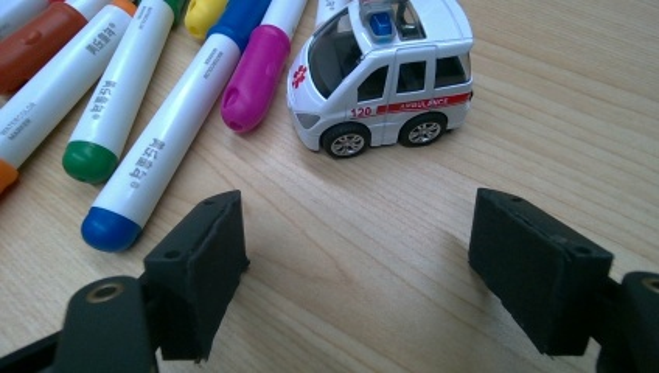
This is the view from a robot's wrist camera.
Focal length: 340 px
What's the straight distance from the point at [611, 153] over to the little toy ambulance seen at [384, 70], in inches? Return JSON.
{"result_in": 3.7}
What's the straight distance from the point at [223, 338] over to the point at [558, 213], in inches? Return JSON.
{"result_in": 4.5}
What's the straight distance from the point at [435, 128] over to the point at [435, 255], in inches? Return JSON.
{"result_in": 1.8}
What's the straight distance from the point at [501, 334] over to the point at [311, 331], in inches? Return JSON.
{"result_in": 2.1}
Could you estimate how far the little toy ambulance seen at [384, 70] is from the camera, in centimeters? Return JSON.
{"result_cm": 10.0}
